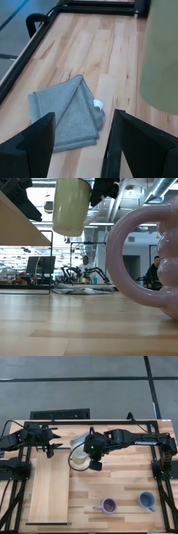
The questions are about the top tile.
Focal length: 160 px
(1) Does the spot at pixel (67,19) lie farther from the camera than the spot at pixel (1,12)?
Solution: no
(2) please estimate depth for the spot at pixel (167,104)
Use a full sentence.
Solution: Seen from the camera, the spot at pixel (167,104) lies at a depth of 178 mm.
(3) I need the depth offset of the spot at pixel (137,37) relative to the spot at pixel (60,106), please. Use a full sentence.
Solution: The extra depth of the spot at pixel (137,37) over the spot at pixel (60,106) is 193 mm.
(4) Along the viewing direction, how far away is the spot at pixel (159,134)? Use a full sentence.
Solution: Judging by eye, the spot at pixel (159,134) is 75 mm from the camera.
